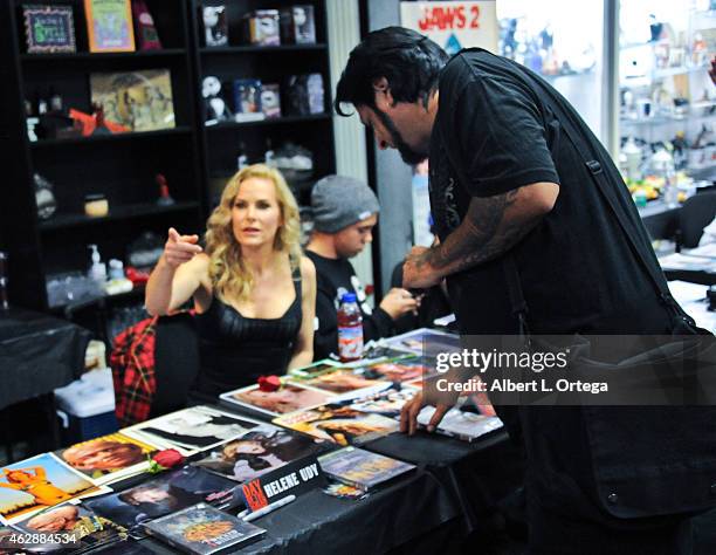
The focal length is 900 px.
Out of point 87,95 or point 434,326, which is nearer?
point 434,326

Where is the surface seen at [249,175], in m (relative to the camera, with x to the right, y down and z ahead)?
(-0.37, -0.35, 3.07)

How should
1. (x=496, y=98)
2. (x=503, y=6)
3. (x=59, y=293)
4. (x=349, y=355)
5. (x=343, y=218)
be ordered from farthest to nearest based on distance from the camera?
(x=503, y=6), (x=59, y=293), (x=343, y=218), (x=349, y=355), (x=496, y=98)

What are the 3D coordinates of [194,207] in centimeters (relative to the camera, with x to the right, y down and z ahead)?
(-80, -34, 440)

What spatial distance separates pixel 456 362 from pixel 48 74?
2998 mm

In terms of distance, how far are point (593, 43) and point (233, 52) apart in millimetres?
2592

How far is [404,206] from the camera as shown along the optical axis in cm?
512

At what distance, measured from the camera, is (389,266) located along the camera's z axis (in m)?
5.13

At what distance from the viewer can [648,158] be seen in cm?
615

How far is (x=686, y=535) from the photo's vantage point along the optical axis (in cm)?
167

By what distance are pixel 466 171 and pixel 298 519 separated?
73 centimetres

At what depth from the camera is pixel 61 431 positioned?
12.5 ft

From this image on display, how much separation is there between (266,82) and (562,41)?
2.01m

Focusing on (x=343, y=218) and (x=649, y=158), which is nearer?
(x=343, y=218)

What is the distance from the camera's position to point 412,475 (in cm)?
190

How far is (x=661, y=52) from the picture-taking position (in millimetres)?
6020

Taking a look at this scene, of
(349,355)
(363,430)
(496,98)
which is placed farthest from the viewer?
(349,355)

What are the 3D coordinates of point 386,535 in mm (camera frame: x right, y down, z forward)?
(58, 524, 1819)

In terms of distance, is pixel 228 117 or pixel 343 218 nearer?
pixel 343 218

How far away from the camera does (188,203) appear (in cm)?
437

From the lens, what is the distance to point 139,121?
4.32m

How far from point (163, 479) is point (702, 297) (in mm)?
1848

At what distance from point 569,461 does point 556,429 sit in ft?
0.20
